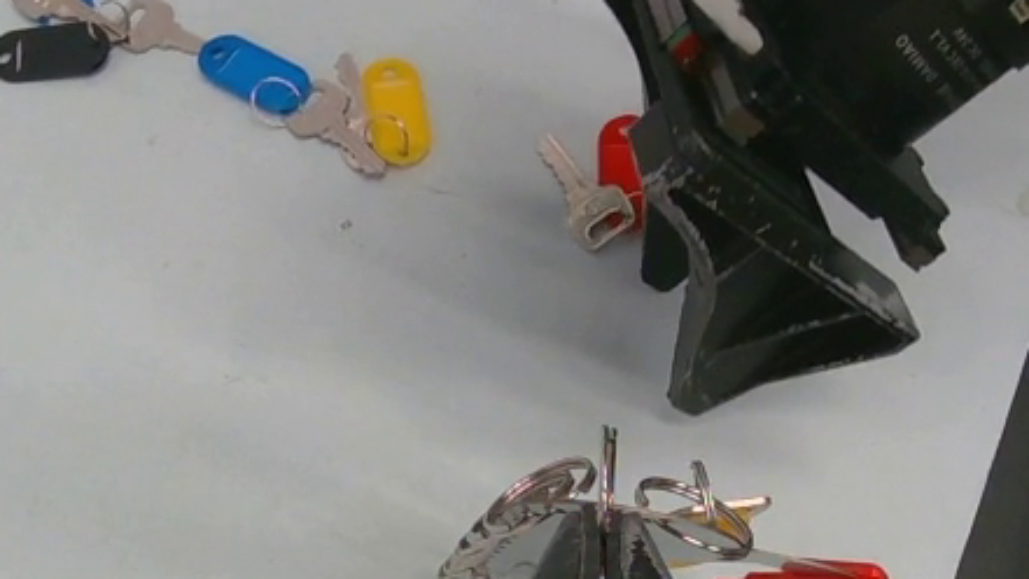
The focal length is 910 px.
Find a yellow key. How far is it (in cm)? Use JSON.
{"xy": [388, 80], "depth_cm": 34.7}
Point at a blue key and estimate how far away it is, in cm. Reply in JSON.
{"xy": [239, 66], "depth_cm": 34.9}
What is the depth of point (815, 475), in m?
0.310
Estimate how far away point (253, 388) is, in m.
0.319
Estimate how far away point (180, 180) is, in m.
0.342
